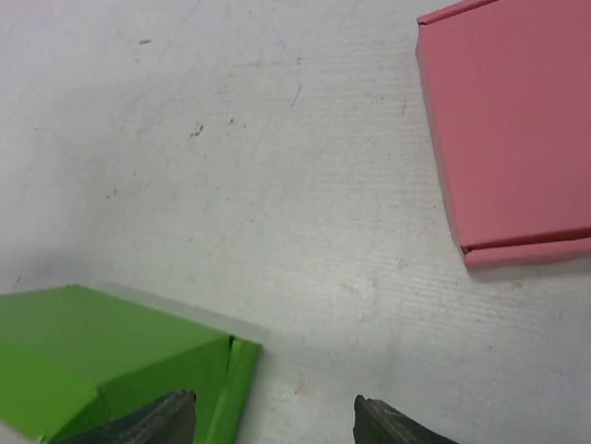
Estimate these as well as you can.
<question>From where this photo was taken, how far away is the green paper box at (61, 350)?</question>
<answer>I'd say 0.160 meters.</answer>
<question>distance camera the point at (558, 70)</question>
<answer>The camera is 0.189 meters from the point at (558, 70).</answer>
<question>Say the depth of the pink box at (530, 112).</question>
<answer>Depth: 0.188 meters.</answer>
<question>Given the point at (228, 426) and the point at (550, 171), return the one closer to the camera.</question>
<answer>Should be the point at (550, 171).</answer>
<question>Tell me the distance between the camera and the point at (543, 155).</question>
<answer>Looks like 0.181 meters.</answer>
